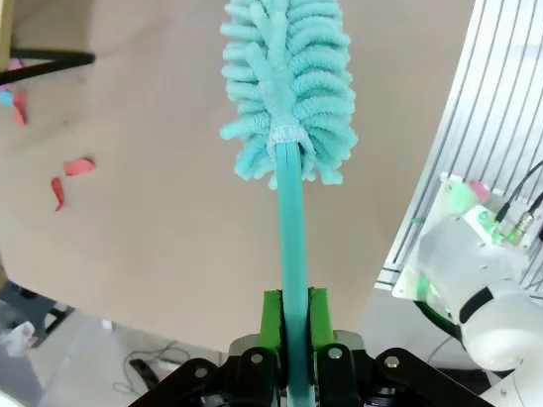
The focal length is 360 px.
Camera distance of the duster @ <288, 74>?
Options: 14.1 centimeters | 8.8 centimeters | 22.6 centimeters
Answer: 14.1 centimeters
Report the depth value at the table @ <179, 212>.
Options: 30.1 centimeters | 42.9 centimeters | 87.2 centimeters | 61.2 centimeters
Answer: 42.9 centimeters
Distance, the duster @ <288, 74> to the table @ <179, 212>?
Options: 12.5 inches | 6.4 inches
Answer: 12.5 inches
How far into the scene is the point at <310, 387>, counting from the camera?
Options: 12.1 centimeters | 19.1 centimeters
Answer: 12.1 centimeters
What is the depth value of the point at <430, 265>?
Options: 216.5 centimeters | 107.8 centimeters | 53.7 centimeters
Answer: 53.7 centimeters
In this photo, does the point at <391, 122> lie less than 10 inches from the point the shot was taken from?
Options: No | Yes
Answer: No
